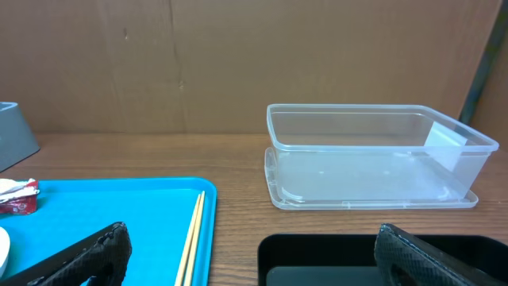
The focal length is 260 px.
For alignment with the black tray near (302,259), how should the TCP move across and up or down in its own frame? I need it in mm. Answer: Right by 56mm / down by 168mm.
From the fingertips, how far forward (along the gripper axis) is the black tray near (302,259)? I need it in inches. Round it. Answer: 5in.
